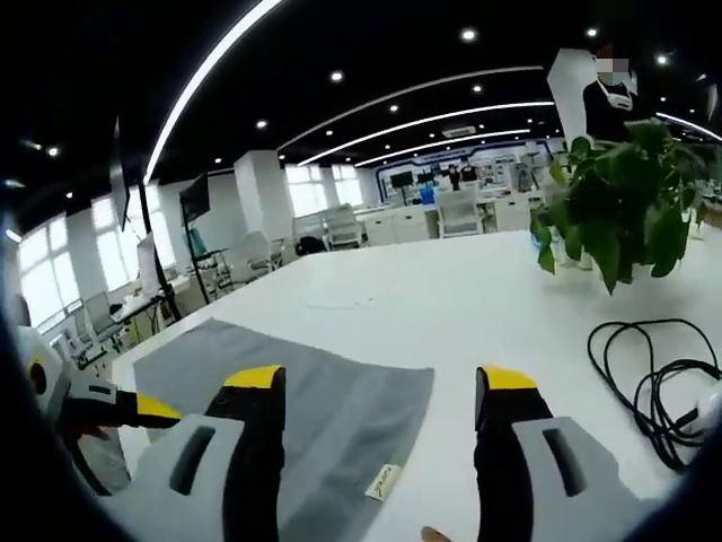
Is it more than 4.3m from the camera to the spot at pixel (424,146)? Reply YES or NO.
YES
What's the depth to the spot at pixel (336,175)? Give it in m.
5.62m
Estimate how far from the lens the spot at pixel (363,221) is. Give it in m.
3.13m
